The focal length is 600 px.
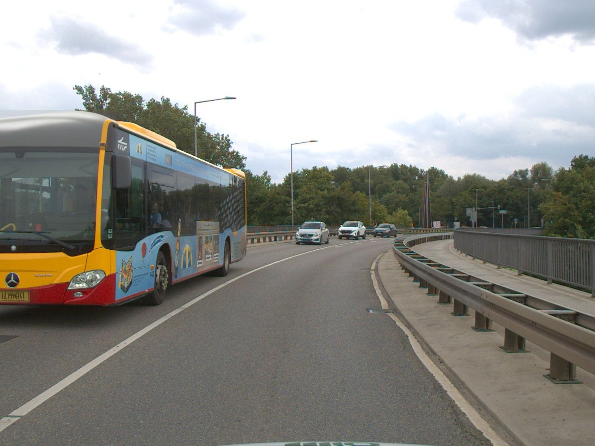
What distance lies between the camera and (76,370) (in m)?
5.90

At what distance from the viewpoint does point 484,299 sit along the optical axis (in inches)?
282

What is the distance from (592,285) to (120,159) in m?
8.59

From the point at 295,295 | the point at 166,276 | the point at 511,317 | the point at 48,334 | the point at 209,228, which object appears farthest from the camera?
the point at 209,228

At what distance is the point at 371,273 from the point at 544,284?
6267 millimetres

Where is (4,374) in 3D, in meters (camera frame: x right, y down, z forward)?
(-2.82, 1.39, 5.80)

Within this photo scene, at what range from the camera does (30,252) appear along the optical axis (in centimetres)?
889

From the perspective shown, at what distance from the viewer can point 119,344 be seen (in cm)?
735

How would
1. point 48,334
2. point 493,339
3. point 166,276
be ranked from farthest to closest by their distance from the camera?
point 166,276 → point 48,334 → point 493,339

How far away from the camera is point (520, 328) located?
5847mm

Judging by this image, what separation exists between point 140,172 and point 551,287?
28.4ft

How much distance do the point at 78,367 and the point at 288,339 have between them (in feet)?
8.86

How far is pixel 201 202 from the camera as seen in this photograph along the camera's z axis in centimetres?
1736

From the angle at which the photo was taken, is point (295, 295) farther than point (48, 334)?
Yes

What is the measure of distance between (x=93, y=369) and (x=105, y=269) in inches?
127

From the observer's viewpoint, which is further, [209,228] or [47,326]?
[209,228]

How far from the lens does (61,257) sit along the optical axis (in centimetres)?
882

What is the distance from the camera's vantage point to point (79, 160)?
359 inches

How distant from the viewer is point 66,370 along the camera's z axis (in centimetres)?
592

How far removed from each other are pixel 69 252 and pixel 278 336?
3.40 meters

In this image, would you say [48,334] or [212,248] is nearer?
[48,334]

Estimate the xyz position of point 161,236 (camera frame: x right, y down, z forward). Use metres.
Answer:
(-2.44, 0.24, 10.82)

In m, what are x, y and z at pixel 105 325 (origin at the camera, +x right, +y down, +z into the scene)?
(-2.74, 1.40, 8.60)
